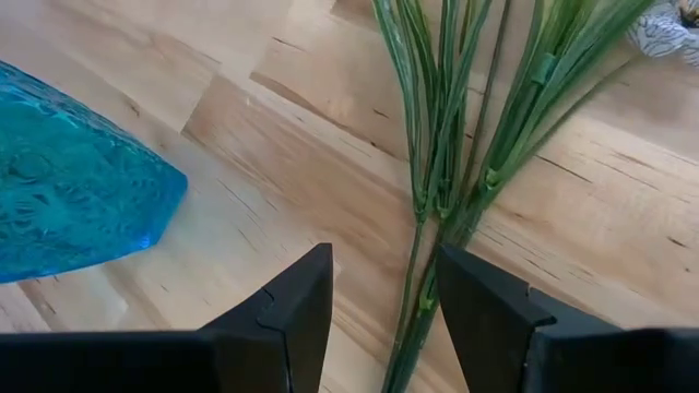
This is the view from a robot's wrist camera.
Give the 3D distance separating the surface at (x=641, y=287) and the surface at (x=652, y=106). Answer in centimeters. About 6.1 cm.
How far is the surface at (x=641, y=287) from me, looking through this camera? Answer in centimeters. About 11.1 cm.
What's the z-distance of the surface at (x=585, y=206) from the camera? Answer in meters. About 0.120 m.
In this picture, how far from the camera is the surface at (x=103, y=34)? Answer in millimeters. About 229 mm.
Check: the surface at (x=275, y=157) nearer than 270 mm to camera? Yes.
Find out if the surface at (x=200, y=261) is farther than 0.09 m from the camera Yes.
